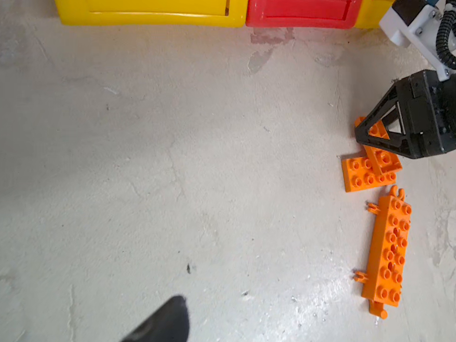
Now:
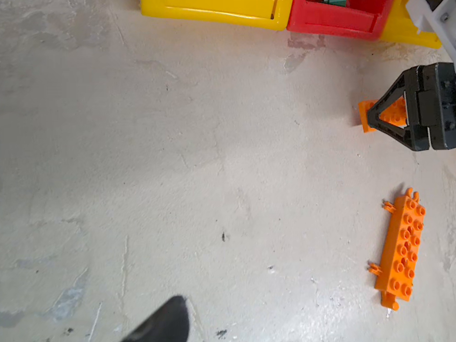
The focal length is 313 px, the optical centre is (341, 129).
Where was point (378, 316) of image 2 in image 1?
[366, 325]
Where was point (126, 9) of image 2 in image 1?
[46, 16]
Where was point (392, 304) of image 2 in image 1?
[380, 312]
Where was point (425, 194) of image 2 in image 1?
[410, 190]
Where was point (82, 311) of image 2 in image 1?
out of view
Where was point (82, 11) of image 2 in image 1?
out of view
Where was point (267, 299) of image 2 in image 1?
[244, 329]
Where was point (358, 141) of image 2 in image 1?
[336, 140]
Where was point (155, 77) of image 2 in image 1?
[90, 96]
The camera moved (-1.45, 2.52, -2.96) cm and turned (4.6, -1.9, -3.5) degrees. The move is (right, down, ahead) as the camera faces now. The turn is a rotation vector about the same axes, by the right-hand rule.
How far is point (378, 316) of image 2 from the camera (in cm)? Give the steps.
In image 1: (366, 325)
Lens distortion: small, but non-square pixels can throw off triangulation
Estimated depth ≈ 31.6 cm
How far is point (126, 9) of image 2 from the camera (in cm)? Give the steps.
In image 1: (46, 16)
Lens distortion: small, but non-square pixels can throw off triangulation
Estimated depth ≈ 25.5 cm
